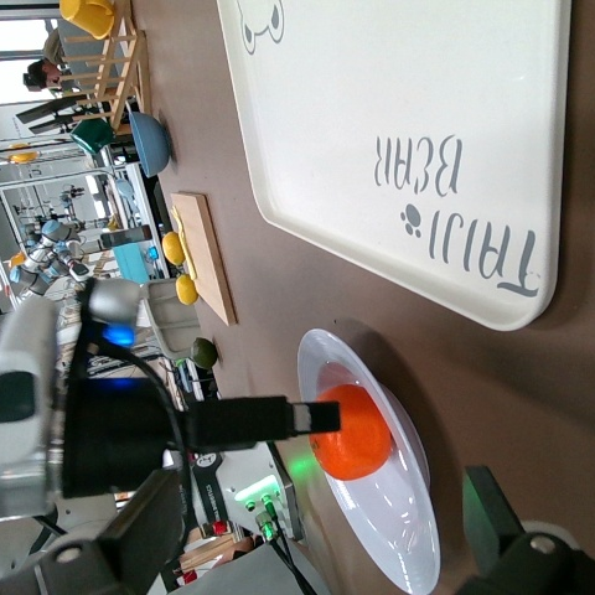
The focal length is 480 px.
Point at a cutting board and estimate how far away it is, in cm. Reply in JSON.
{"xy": [210, 278], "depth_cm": 92.1}
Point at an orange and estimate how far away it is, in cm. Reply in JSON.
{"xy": [350, 453], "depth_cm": 35.4}
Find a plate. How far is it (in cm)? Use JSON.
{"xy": [386, 505], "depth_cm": 41.6}
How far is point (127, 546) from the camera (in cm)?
11.4
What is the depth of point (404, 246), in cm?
29.5
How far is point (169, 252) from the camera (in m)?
1.192
